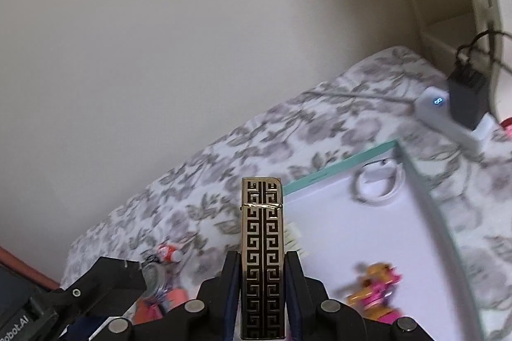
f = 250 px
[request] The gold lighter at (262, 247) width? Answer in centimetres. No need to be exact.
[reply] 2
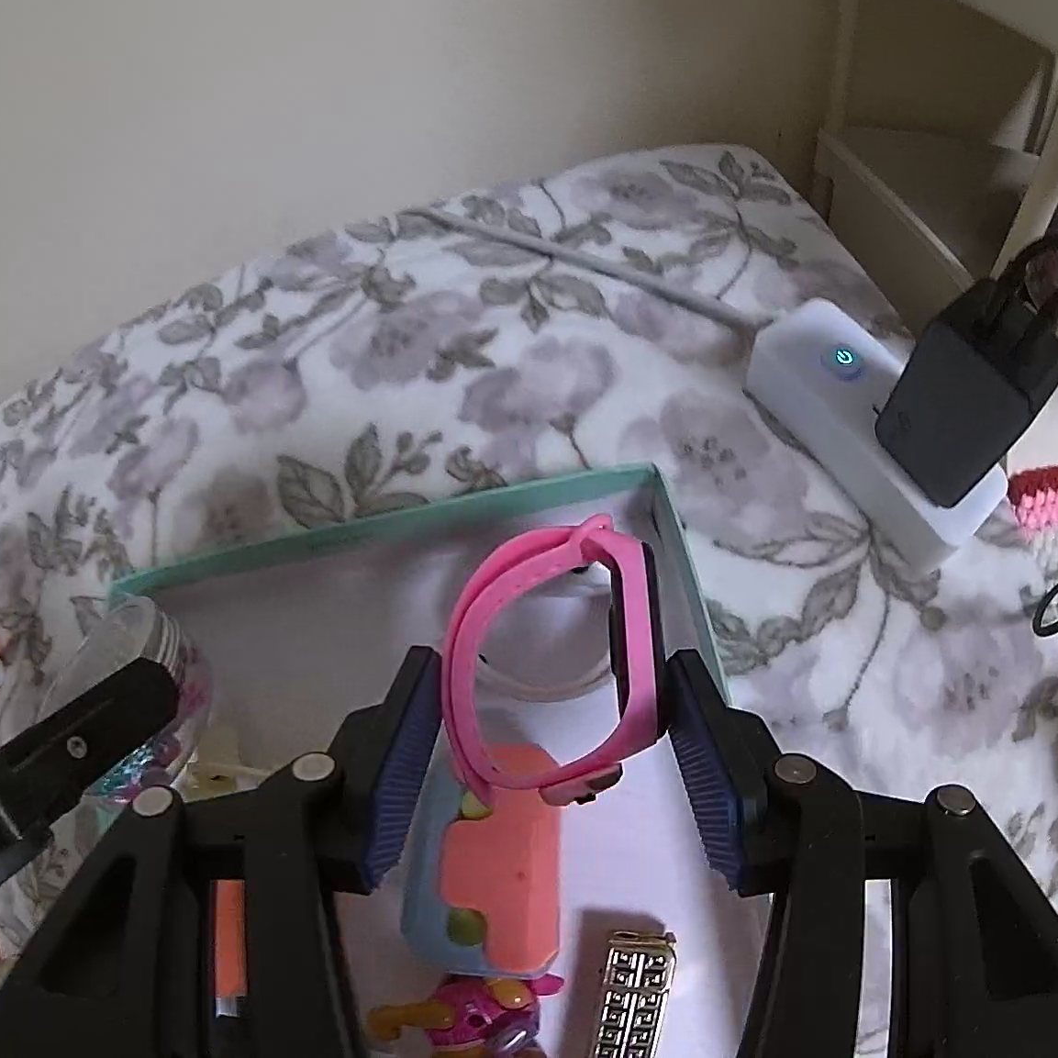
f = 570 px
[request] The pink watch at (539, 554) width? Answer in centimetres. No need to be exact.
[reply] 5
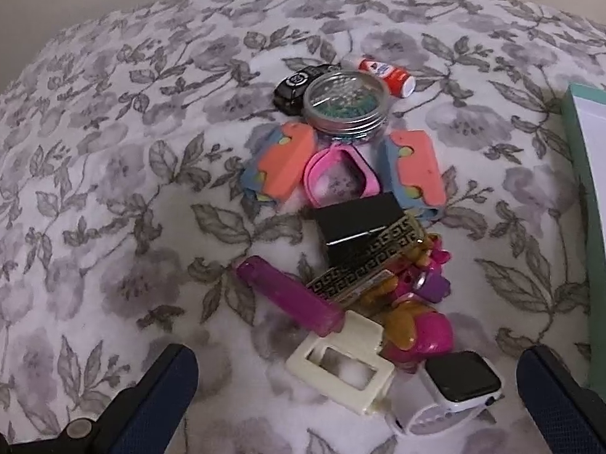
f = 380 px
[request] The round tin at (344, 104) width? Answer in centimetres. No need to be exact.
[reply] 7
